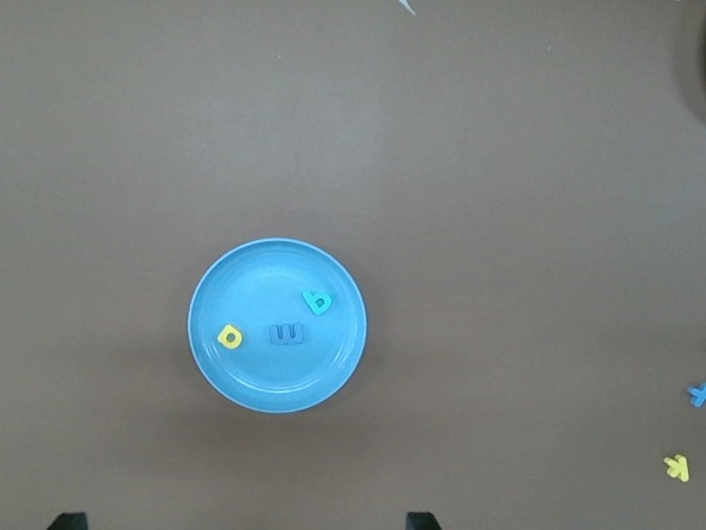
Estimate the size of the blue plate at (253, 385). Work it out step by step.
Actual span: about 19.9 cm
Opposite edges: (187, 326), (366, 326)
Span in the image = 366 - 187 = 179 px
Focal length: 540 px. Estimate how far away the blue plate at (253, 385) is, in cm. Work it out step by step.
Distance = focal length * actual span / span in the image = 540 * 19.9 / 179 = 60.0 cm
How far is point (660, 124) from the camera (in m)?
0.58
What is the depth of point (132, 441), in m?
0.65
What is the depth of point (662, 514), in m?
0.66
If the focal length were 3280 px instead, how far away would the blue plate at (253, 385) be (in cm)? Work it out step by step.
Distance = focal length * actual span / span in the image = 3280 * 19.9 / 179 = 364.6 cm
